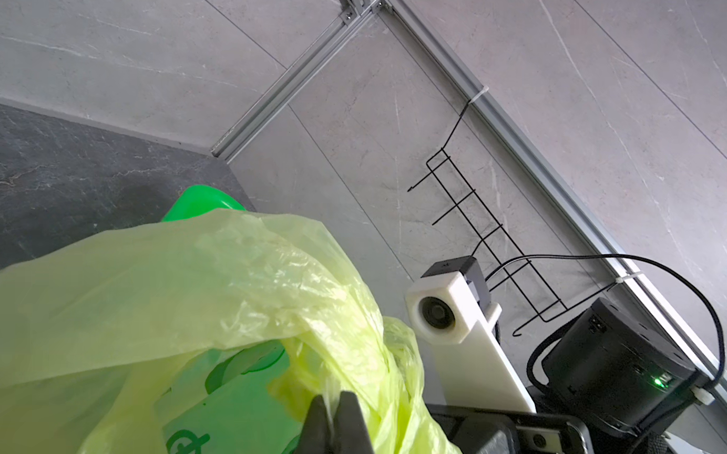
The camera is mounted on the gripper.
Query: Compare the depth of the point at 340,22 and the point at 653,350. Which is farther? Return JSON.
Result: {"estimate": "point at 340,22"}
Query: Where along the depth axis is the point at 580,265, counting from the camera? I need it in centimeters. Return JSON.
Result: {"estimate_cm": 63.7}
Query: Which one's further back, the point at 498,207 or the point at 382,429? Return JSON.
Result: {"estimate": "point at 498,207"}
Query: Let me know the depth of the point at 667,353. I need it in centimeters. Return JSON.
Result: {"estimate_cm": 21.0}
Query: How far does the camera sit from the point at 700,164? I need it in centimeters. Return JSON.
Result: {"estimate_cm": 60.0}
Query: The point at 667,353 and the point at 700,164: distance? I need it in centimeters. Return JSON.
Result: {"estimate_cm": 55.4}
